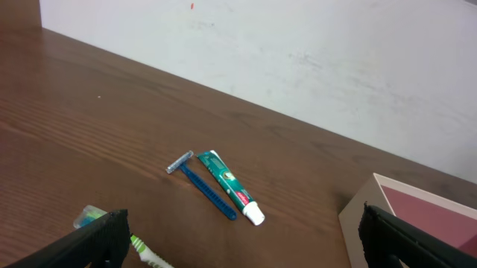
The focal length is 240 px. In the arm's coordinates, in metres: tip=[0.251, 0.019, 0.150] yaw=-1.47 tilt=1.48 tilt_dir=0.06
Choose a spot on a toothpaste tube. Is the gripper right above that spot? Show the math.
Toothpaste tube: at (239, 194)
Where the gripper would land: below the picture
Error right in the picture ~ 0.052 m
Error up in the picture ~ 0.166 m
Picture right, in the arm's axes = (cos(yaw), sin(yaw)) = (cos(-1.47), sin(-1.47)) = (0.101, -0.995)
Picture up, in the arm's axes = (-sin(yaw), cos(yaw)) = (0.995, 0.101)
Move = error right * picture right + error up * picture up = 0.052 * (0.101, -0.995) + 0.166 * (0.995, 0.101) = (0.170, -0.035) m
Target = tip + move = (0.251, 0.019) + (0.170, -0.035) = (0.421, -0.016) m
Length of the move = sqrt(0.170**2 + (-0.035)**2) = 0.174 m
Lined up (within 0.02 m)? 0.174 >= 0.02, so no
